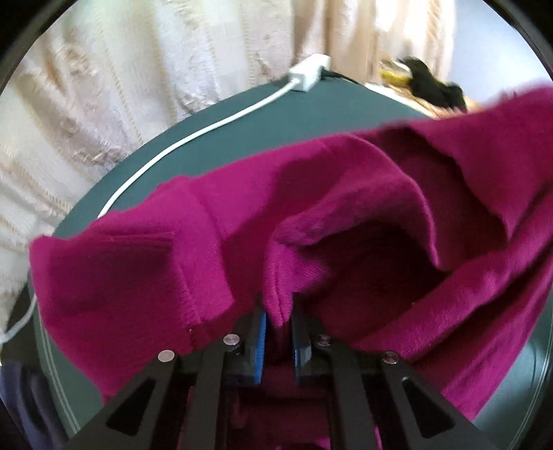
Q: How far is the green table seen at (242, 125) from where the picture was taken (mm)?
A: 216 mm
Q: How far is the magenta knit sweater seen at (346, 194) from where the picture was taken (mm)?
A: 105 mm
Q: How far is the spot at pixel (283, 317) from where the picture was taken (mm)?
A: 99 mm
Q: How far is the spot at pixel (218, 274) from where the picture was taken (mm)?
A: 128 mm
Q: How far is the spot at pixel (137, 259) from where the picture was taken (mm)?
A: 121 mm
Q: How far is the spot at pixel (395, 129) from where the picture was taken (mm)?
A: 131 mm
